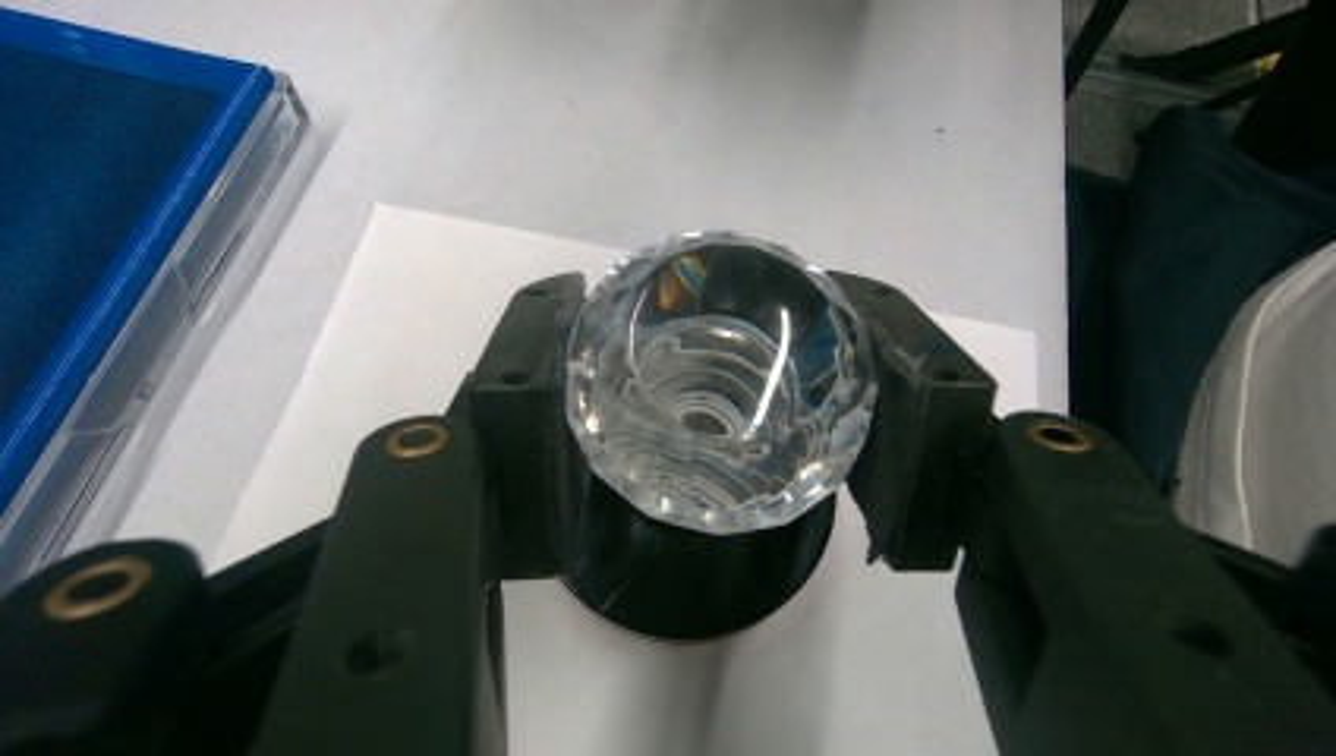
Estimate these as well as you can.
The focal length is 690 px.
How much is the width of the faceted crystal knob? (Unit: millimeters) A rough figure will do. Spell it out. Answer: Thirty-eight millimetres.
